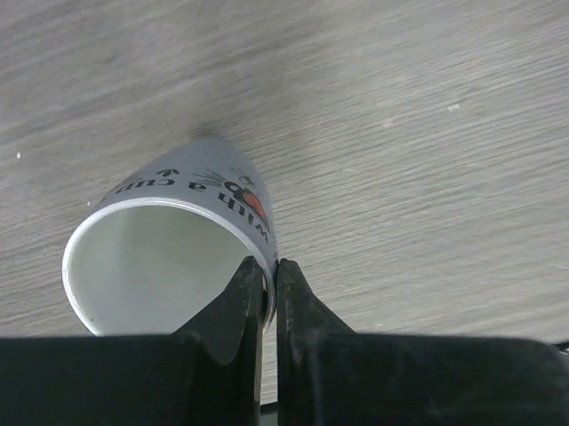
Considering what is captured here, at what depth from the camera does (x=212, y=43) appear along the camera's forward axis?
0.211 metres

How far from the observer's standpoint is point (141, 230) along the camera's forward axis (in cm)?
16.6

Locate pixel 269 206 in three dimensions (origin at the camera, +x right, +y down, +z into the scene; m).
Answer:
(-0.006, -0.003, 0.174)

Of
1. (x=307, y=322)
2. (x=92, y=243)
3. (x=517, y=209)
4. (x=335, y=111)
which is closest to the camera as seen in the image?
(x=307, y=322)

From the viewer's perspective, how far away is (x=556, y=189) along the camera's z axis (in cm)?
24.1

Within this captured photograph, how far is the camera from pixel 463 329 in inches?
10.97

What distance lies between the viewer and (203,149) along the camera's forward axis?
0.586 ft

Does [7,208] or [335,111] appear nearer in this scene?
[335,111]

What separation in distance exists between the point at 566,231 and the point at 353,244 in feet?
0.407

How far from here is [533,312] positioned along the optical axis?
0.273 meters

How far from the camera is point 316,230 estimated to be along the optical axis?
0.825 feet

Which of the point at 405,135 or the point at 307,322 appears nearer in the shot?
the point at 307,322

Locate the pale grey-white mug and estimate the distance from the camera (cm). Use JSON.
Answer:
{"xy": [173, 244], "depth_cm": 17.7}

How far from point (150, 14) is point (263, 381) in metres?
0.239

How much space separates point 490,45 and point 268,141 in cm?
12.0

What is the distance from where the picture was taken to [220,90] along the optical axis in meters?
0.220

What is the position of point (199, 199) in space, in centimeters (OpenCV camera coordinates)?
(-2.5, -0.4, 12.4)

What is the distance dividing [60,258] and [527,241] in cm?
28.2
